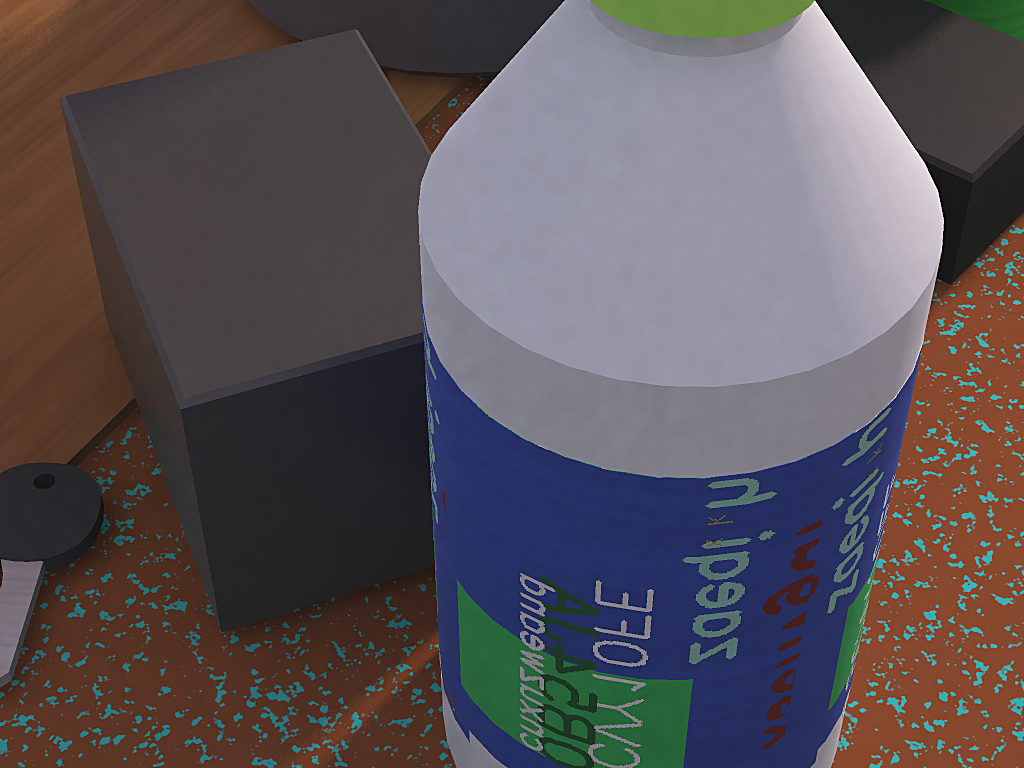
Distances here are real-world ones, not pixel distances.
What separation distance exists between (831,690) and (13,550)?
0.493 feet

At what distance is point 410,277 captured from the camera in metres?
0.311

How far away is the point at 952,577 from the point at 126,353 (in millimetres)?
161

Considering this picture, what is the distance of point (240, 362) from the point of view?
0.297 m

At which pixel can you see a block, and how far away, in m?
(270, 312), 0.305 m

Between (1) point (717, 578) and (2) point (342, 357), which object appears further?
(2) point (342, 357)

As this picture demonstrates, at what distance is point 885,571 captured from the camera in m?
0.346

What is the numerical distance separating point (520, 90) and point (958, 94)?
0.637 feet

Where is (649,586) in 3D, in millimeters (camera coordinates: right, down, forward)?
(18, 27, 249)

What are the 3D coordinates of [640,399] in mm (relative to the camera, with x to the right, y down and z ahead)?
(15, 2, 225)

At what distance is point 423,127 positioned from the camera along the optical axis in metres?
0.440

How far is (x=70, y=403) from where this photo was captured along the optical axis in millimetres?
373

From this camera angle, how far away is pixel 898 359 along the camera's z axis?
23.7cm

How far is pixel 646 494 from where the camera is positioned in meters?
0.236

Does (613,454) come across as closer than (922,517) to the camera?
Yes

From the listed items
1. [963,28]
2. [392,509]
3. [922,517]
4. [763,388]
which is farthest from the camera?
[963,28]

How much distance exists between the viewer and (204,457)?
301 mm

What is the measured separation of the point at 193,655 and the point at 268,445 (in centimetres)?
5.1
